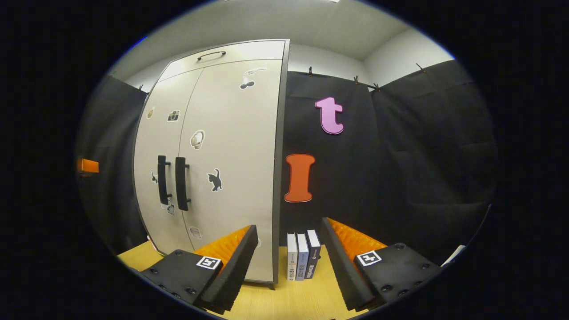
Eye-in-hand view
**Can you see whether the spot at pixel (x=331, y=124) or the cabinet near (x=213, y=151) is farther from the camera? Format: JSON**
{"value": "spot at pixel (x=331, y=124)"}

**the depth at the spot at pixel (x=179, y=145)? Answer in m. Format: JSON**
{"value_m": 0.292}

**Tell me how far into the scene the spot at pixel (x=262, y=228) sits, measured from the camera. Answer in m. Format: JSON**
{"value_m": 0.311}

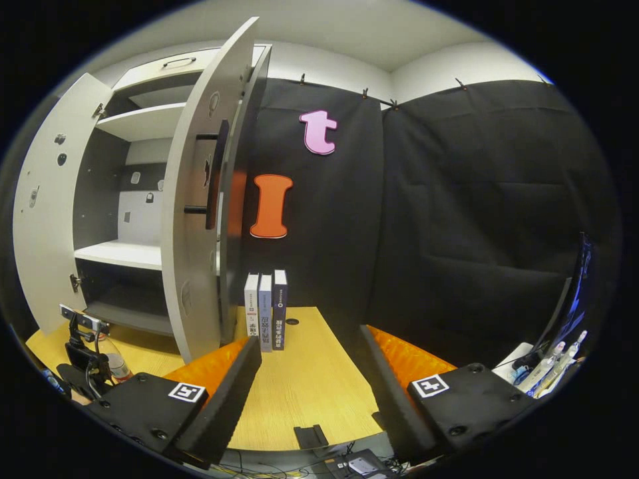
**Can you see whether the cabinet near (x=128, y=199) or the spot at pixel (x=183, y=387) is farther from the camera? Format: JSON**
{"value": "cabinet near (x=128, y=199)"}

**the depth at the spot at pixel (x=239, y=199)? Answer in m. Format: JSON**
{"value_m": 0.534}

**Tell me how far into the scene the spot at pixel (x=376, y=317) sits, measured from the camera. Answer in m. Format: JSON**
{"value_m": 0.973}

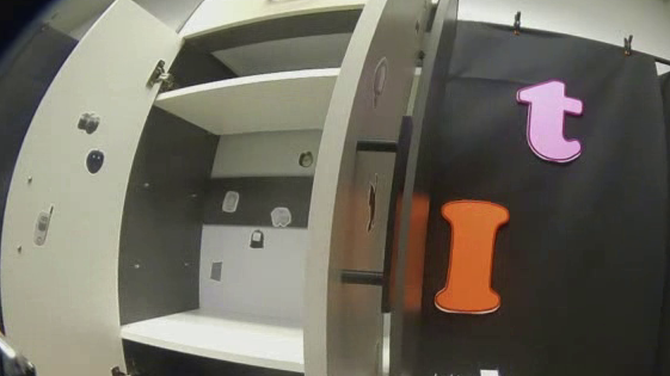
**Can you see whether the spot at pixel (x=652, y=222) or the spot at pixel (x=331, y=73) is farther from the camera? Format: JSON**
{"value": "spot at pixel (x=652, y=222)"}

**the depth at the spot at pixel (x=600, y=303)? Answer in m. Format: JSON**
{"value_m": 0.687}

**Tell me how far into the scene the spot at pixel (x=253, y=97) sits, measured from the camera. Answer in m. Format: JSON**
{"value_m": 0.641}

